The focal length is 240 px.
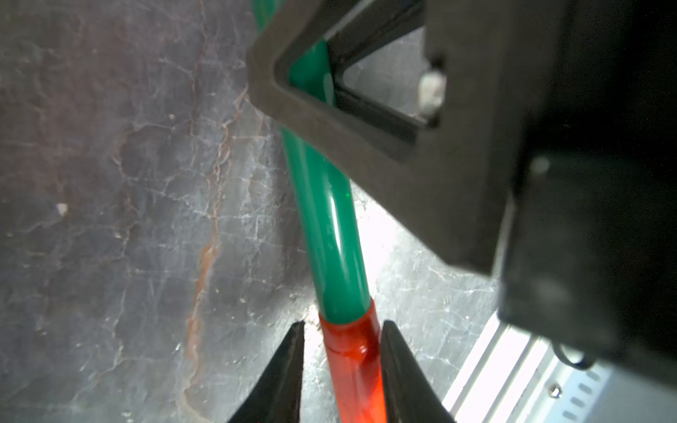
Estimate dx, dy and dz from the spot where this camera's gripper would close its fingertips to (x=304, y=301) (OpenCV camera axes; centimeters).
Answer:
(-1.8, -0.5, 2.6)

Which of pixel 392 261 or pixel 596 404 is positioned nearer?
pixel 392 261

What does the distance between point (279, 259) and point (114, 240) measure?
68 millimetres

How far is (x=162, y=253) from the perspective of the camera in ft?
0.340

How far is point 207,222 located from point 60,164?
0.056 meters

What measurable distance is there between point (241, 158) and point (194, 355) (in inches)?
3.56

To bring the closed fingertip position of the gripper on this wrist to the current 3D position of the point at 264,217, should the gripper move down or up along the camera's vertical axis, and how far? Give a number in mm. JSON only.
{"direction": "up", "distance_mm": 46}

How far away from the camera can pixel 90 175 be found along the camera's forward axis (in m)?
0.094

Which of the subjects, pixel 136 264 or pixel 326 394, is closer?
pixel 136 264

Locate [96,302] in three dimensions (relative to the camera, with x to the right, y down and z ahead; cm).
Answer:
(-10.4, 3.8, 10.0)

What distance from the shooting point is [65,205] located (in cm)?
9.4

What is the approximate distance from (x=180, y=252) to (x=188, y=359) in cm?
4.9

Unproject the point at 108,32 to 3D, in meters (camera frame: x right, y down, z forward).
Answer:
(-0.089, -0.062, 0.090)

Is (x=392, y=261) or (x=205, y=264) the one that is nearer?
(x=205, y=264)

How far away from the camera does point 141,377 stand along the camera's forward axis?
108mm

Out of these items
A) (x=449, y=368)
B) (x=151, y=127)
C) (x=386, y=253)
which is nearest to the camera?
(x=151, y=127)

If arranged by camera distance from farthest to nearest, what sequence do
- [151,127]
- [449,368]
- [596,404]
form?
[596,404] → [449,368] → [151,127]

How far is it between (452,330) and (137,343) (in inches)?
6.53

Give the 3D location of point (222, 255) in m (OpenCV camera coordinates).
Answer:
(-0.055, 0.021, 0.109)

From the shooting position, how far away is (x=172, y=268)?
0.346 feet

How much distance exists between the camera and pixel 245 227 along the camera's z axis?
11.0 centimetres

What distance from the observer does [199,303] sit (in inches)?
4.32

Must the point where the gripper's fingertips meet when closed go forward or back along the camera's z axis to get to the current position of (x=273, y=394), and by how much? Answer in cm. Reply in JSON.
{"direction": "back", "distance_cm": 3.3}

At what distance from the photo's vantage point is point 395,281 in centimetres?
13.2

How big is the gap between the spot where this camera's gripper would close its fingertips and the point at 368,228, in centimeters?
5.1

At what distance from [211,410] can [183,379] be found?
2.1 cm

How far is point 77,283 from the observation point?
0.321 ft
